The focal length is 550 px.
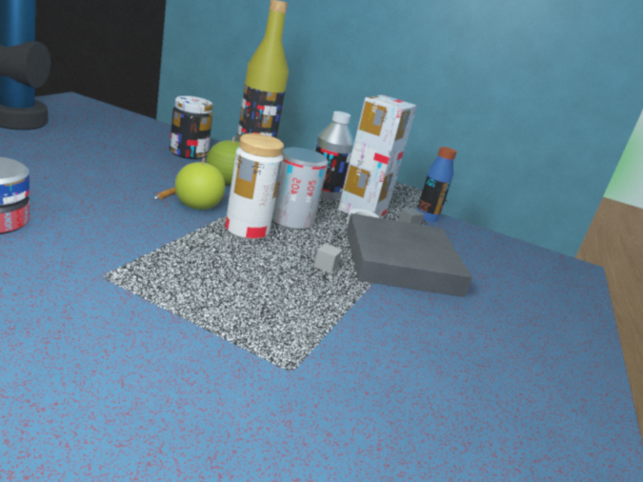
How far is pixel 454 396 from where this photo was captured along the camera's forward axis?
0.565 meters

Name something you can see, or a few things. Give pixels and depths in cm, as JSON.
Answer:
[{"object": "box", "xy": [376, 154], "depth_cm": 88.6}, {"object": "block", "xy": [411, 215], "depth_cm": 93.3}, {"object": "bottle", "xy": [266, 79], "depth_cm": 97.4}, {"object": "can", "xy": [299, 188], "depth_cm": 80.6}]

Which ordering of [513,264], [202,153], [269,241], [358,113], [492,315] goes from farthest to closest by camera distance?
[358,113]
[202,153]
[513,264]
[269,241]
[492,315]

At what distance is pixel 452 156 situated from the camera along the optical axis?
0.947 m

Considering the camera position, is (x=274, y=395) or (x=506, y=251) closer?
(x=274, y=395)

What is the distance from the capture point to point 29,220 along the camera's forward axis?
0.690m

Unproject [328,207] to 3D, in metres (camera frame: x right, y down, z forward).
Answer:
(0.012, -0.059, 0.951)

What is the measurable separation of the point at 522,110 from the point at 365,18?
426 millimetres

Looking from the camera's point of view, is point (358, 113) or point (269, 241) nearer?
point (269, 241)

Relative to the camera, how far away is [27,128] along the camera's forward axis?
0.980 meters

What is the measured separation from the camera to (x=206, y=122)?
1.001 meters

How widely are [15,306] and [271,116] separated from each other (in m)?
0.592

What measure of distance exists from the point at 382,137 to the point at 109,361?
1.793 ft

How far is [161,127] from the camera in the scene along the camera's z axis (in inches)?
45.84

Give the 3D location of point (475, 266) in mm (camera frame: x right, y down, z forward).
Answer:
(240, 39, 861)

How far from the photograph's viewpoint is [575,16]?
1153 millimetres

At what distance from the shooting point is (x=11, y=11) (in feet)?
2.971

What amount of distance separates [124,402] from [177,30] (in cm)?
128.1
